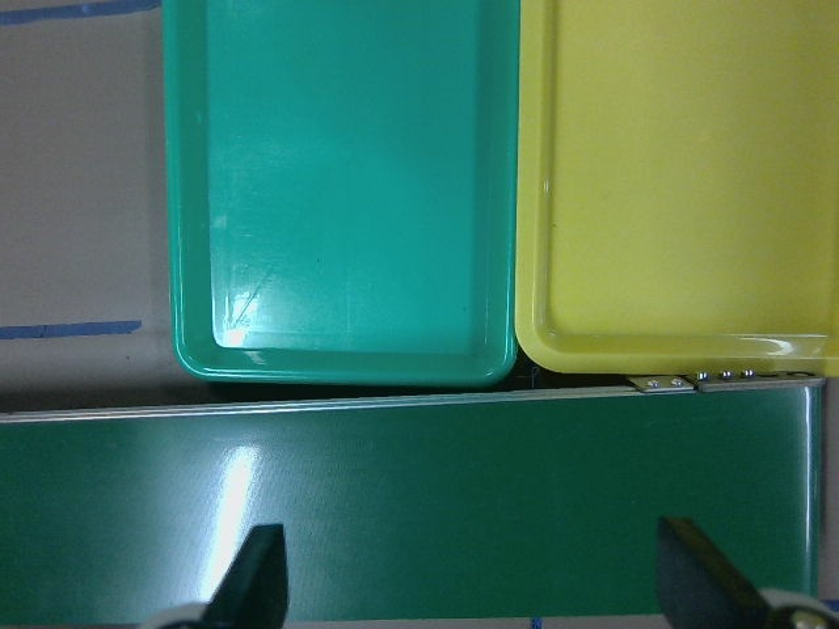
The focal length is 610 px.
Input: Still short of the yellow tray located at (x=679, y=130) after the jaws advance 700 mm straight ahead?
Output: no
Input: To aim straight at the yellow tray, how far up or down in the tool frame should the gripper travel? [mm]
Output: up by 157 mm
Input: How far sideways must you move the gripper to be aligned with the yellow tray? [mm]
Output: right by 170 mm
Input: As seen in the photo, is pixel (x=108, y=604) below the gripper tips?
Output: yes
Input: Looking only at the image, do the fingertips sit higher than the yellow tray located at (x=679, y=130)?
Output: no
